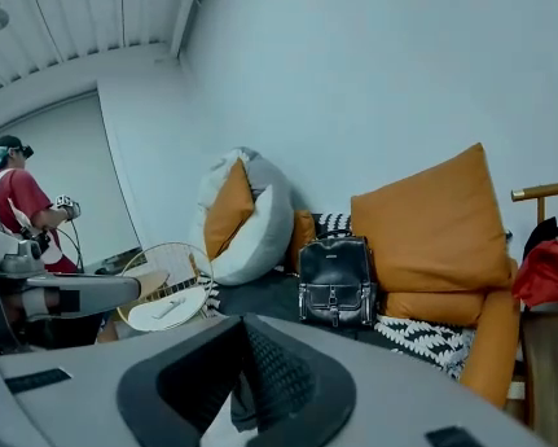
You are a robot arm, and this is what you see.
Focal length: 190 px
Q1. Can you tell how far the black backpack is from the camera?
A1. 63.3 centimeters

Q2. Is the distance from the camera to the surface at (341, 346) smaller than the distance from the camera to the surface at (378, 309)? Write 1 for yes and 0 for no.
A2. 1

